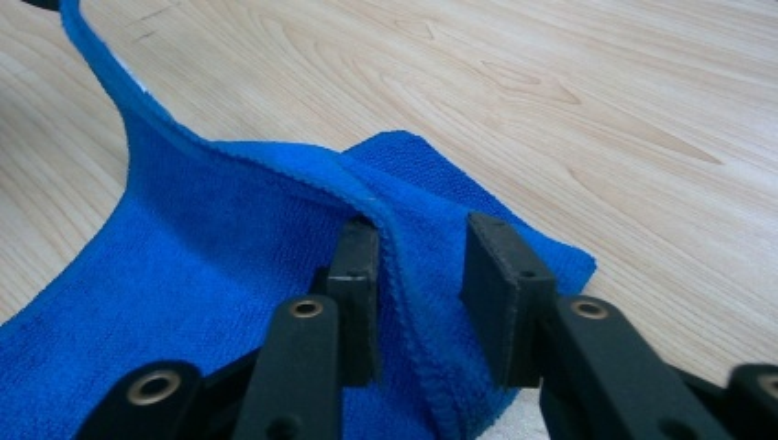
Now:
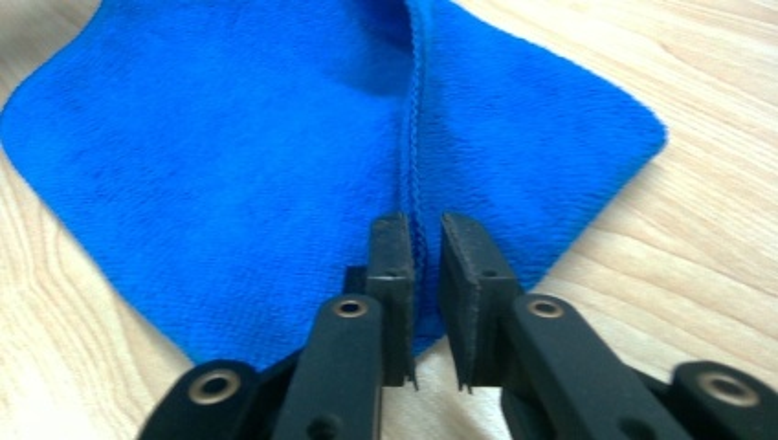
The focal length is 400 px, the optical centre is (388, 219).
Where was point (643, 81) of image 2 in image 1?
[552, 213]
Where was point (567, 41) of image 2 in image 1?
[482, 164]
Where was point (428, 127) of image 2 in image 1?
hidden
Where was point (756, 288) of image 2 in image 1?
out of view
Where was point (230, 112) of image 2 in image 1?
[130, 265]
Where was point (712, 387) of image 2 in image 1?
on the gripper
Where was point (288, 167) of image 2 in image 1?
[193, 337]
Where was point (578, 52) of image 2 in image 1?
[492, 178]
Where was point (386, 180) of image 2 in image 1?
hidden
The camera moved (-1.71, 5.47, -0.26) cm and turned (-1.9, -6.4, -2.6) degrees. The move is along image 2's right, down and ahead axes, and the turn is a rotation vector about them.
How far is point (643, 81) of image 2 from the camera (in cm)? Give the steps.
Same point in image 1: (552, 213)
Lens distortion: small
With the camera's turn undone = (552, 213) rotated by (1.9, 6.4, 2.6) degrees = (607, 208)
Parallax in y = 208 - 81 = 127 px
Pixels from centre = 208 - 219 = -11 px
Depth = (focal length * move down - pixels from centre * move ahead) / parallax = (400 * 5.47 - (-11) * (-0.26)) / 127 = (2188 - 2.86) / 127 = 2185.14 / 127 = 17.2 cm
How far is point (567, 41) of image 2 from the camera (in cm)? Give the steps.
Same point in image 1: (482, 164)
Lens distortion: small
With the camera's turn undone = (482, 164) rotated by (1.9, 6.4, 2.6) degrees = (534, 154)
Parallax in y = 154 - 41 = 113 px
Pixels from centre = 154 - 219 = -65 px
Depth = (focal length * move down - pixels from centre * move ahead) / parallax = (400 * 5.47 - (-65) * (-0.26)) / 113 = (2188 - 16.9) / 113 = 2171.1 / 113 = 19.2 cm
